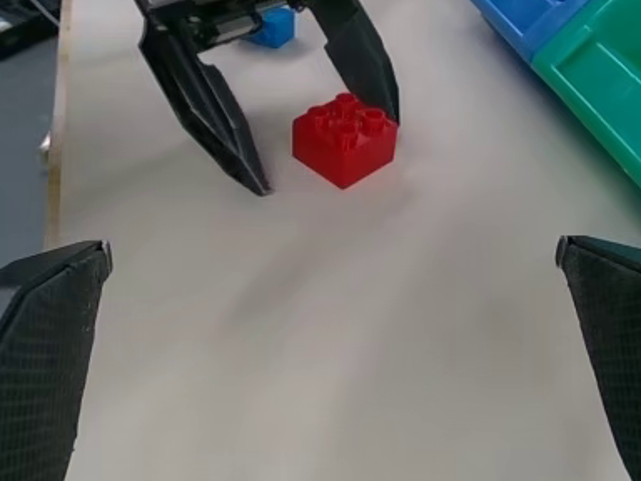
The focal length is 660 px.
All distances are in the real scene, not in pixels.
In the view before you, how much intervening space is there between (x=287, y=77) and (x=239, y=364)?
17.2cm

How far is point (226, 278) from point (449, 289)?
7.7 cm

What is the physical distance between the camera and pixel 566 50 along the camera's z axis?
10.90 inches

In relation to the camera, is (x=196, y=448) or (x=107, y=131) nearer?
(x=196, y=448)

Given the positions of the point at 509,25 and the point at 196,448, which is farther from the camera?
the point at 509,25

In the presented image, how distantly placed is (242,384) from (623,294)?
0.441 ft

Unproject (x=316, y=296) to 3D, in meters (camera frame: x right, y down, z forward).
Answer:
(-0.002, 0.019, 0.226)

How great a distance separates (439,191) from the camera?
10.46 inches

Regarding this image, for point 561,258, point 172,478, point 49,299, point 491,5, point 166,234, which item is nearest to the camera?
point 49,299

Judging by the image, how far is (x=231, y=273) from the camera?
0.763ft

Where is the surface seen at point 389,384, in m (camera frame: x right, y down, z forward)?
(0.020, 0.043, 0.200)

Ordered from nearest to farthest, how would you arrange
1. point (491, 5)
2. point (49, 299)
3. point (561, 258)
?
point (49, 299) < point (561, 258) < point (491, 5)

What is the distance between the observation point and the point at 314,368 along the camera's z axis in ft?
0.672

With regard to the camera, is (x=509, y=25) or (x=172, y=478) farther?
(x=509, y=25)

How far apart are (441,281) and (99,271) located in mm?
155

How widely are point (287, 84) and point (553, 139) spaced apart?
0.416 ft

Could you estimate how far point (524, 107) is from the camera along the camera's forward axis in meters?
0.308

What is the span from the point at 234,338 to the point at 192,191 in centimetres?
7.5

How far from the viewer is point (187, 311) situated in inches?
8.63

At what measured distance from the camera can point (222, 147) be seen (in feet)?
0.813

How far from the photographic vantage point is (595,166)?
27.5 cm

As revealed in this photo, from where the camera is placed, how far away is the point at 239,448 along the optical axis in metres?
0.185

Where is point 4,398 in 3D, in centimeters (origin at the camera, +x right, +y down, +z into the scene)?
(-3.2, 1.6, 6.6)
